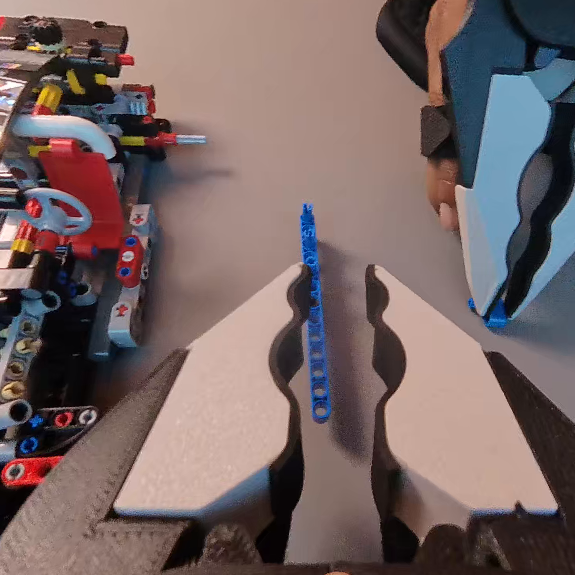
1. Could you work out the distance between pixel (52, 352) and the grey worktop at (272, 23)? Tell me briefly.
Straight line: 28.8 cm.
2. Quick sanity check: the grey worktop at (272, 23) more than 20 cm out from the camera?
yep
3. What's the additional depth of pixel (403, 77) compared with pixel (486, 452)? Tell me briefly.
Approximately 23.6 cm.
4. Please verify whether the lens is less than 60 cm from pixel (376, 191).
yep
